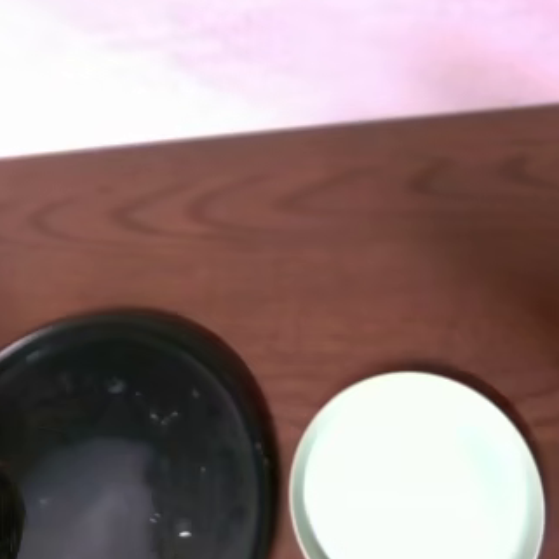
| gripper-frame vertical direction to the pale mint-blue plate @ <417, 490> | Down. |
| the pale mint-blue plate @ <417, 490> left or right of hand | Right. |
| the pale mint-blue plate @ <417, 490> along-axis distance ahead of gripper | 11 in. |
